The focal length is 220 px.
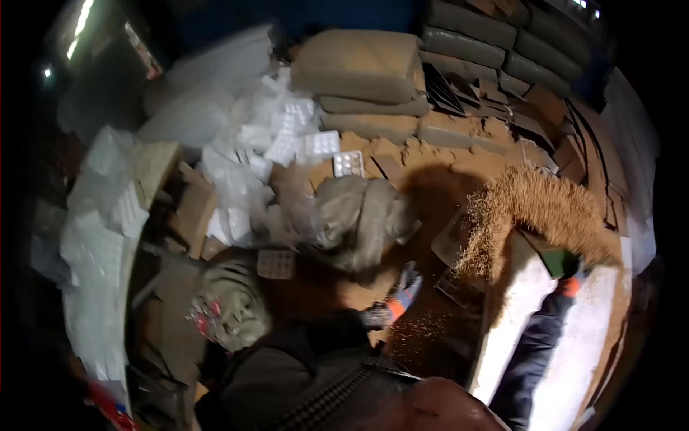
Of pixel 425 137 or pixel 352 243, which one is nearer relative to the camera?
pixel 352 243

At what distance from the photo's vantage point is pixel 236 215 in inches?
48.60

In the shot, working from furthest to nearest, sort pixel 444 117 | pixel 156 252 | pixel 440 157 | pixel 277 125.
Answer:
1. pixel 277 125
2. pixel 440 157
3. pixel 444 117
4. pixel 156 252

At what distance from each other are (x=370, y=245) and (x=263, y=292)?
581mm

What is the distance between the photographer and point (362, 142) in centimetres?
146.5

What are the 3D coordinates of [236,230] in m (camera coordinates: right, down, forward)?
(-0.586, 0.131, 1.226)

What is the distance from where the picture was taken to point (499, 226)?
19.20 inches

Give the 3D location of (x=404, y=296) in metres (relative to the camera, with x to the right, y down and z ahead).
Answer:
(0.154, 0.194, 0.442)

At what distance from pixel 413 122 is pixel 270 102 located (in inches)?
44.65

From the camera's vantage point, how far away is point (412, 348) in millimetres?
666

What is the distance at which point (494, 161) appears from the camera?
1.214 m

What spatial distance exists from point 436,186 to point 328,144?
825mm

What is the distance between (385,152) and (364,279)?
829 millimetres

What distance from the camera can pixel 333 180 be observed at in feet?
4.204

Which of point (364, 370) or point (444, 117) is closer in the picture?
point (364, 370)

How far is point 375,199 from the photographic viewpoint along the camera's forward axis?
3.885ft

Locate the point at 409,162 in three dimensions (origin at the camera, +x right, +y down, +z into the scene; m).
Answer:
(0.508, -0.313, 1.418)

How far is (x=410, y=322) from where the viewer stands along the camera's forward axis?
2.242 feet

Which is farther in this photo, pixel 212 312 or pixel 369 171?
pixel 369 171

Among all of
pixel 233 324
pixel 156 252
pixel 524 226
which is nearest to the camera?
pixel 524 226

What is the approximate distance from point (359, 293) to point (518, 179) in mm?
1001

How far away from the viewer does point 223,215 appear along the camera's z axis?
1370 millimetres

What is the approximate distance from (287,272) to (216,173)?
0.795 metres
